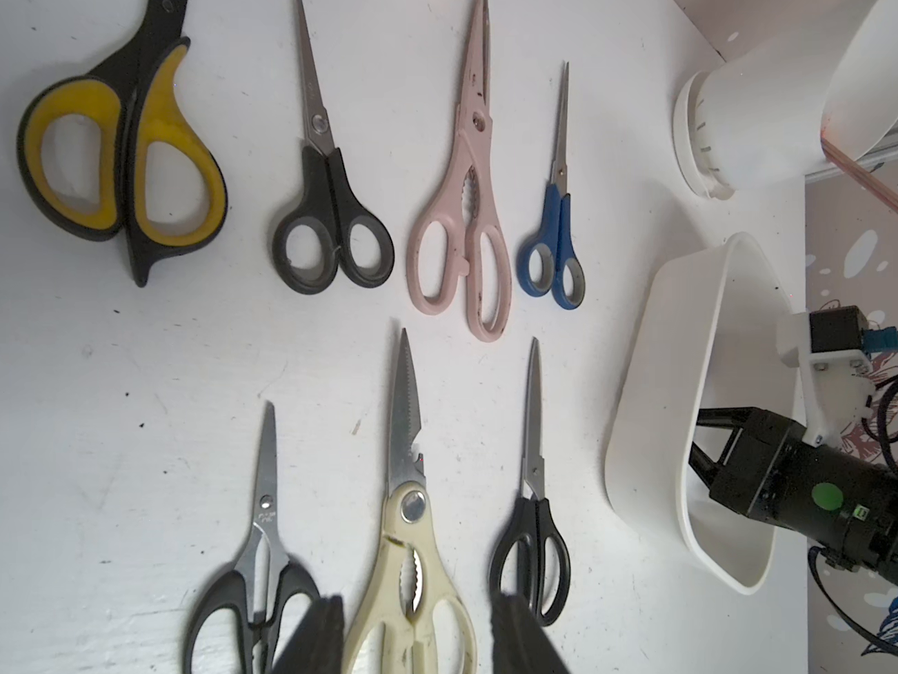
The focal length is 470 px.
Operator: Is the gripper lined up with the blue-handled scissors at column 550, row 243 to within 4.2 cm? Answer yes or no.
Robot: No.
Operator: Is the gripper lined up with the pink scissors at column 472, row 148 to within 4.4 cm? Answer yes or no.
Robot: No.
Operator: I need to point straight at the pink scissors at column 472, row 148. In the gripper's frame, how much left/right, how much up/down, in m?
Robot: Right: 0.031 m, then up: 0.063 m.
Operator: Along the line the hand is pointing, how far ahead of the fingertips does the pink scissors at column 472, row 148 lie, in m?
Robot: 0.236 m.
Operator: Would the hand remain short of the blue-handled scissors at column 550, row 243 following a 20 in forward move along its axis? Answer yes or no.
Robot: No.
